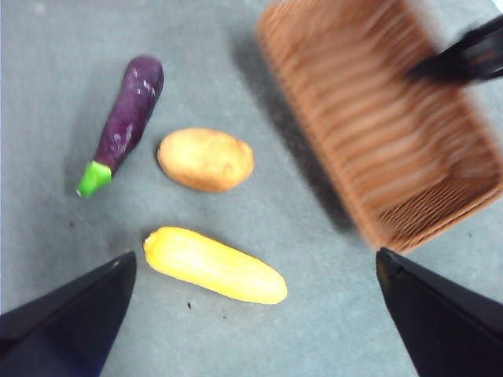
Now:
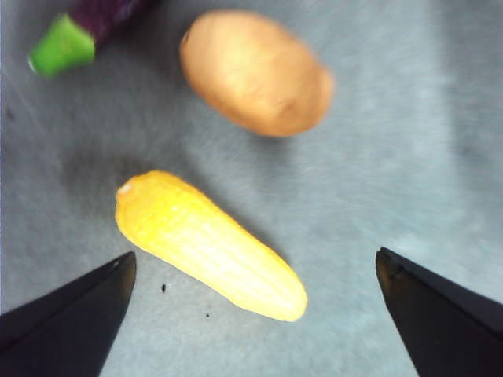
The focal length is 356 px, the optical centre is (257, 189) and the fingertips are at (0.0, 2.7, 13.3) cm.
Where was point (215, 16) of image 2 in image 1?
[171, 134]
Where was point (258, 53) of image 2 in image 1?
[200, 144]
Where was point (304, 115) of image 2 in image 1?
[239, 169]
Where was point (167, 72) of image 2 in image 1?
[154, 177]
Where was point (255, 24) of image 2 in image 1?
[194, 131]
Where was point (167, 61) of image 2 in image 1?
[153, 171]
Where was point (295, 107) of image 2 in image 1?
[231, 165]
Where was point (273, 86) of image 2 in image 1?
[214, 158]
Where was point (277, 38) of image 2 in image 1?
[208, 134]
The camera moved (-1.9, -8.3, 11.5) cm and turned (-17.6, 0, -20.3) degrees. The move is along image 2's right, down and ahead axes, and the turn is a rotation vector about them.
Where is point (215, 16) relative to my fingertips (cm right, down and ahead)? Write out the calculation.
In image 1: (171, 134)
Lens distortion: small
With the camera's turn undone = (171, 134) rotated by (17.6, 0, 20.3) degrees = (209, -16)
Parallax in y = -16 - 16 = -32 px
Pixels from centre = -16 - 189 = -205 px
Depth = (focal length * move down - pixels from centre * move ahead) / parallax = (356 * (-8.3) - (-205) * 11.5) / (-32) = (-2954.8 - (-2357.5)) / (-32) = -597.3 / (-32) = 18.7 cm
Right of the camera = (x - centre x) * depth / focal length = (215 - 257) * 18.7 / 356 = -2.2 cm
Down from the camera = (y - centre y) * depth / focal length = (16 - 189) * 18.7 / 356 = -9.1 cm
From the fingertips = (right, down, depth) - fingertips = (-2.2, -9.1, 18.7) - (0.0, 2.7, 13.3) = (-2.2, -11.8, 5.4) cm
Between the fingers? no
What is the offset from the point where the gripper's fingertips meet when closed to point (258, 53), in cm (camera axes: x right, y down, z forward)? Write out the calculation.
In image 1: (200, 144)
Lens distortion: small
With the camera's turn undone = (200, 144) rotated by (17.6, 0, 20.3) degrees = (236, 7)
Parallax in y = 7 - 53 = -46 px
Pixels from centre = 7 - 189 = -182 px
Depth = (focal length * move down - pixels from centre * move ahead) / parallax = (356 * (-8.3) - (-182) * 11.5) / (-46) = (-2954.8 - (-2093)) / (-46) = -861.8 / (-46) = 18.7 cm
Right of the camera = (x - centre x) * depth / focal length = (258 - 257) * 18.7 / 356 = 0.1 cm
Down from the camera = (y - centre y) * depth / focal length = (53 - 189) * 18.7 / 356 = -7.1 cm
From the fingertips = (right, down, depth) - fingertips = (0.1, -7.1, 18.7) - (0.0, 2.7, 13.3) = (0.1, -9.8, 5.4) cm
Between the fingers? no
